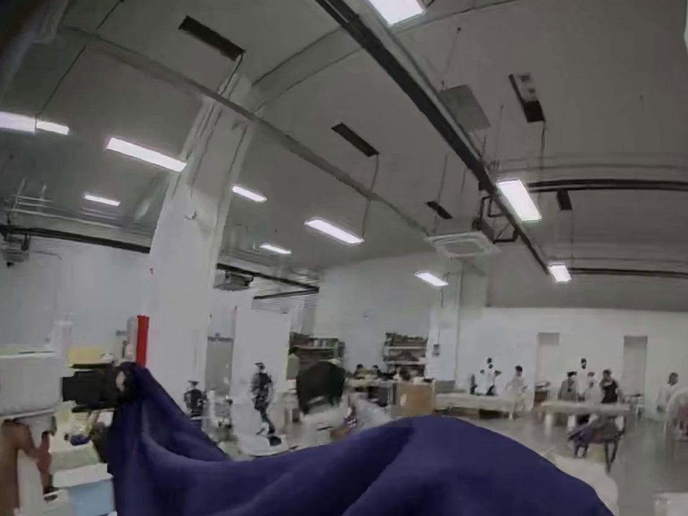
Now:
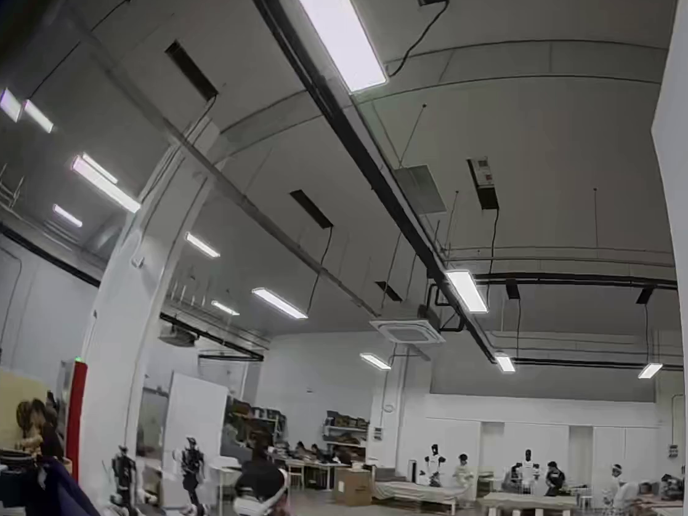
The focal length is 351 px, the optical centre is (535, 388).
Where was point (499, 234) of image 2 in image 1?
[547, 145]
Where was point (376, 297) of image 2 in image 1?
[427, 217]
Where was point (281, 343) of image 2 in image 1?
[335, 274]
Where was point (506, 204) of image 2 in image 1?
[552, 117]
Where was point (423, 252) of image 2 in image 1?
[474, 165]
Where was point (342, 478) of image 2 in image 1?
[403, 392]
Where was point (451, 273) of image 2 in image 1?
[502, 184]
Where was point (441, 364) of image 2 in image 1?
[497, 277]
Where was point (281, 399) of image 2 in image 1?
[339, 327]
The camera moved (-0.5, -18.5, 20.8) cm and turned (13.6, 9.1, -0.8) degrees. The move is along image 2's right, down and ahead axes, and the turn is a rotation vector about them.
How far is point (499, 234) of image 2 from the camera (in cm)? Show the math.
Match in image 1: (547, 145)
Lens distortion: too large to triangulate
Depth ≈ 612.6 cm
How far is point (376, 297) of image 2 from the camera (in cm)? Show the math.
Match in image 1: (427, 217)
Lens distortion: too large to triangulate
Depth ≈ 870.1 cm
